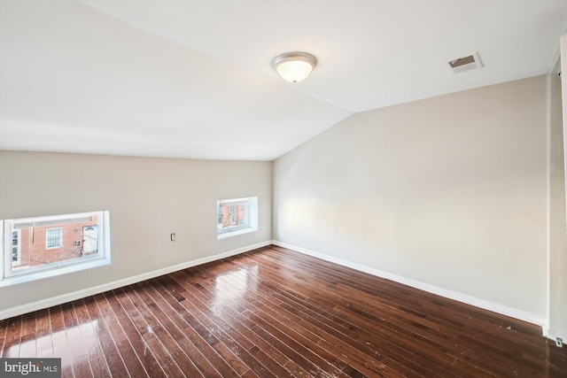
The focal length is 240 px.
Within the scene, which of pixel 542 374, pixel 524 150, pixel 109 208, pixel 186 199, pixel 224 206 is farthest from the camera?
pixel 224 206

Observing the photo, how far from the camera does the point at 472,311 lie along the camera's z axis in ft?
8.93

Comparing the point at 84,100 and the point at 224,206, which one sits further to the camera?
the point at 224,206

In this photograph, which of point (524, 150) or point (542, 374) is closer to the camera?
point (542, 374)

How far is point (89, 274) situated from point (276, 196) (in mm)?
3211

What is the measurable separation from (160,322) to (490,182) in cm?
380

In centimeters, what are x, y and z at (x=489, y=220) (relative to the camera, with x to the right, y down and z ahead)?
(228, 35, 271)

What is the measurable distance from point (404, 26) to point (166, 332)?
3.16m

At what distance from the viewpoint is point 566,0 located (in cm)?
132

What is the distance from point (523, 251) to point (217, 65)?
3504mm

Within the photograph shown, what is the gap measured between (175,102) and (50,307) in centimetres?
270

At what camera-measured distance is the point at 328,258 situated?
4262 millimetres

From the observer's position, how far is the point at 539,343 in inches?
87.4

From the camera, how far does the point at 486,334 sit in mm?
2346

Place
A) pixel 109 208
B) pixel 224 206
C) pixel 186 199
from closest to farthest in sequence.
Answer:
pixel 109 208 < pixel 186 199 < pixel 224 206

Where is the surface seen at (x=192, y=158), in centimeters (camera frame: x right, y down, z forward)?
(-143, -49, 386)

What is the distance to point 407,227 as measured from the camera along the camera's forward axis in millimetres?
3318

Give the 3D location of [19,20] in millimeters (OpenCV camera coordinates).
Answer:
(-1409, -897, 1304)

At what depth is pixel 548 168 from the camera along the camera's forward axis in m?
2.34

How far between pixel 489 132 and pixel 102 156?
4530 millimetres

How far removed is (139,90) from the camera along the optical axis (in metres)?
2.07

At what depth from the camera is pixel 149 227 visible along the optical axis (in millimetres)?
3490

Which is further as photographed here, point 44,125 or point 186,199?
point 186,199
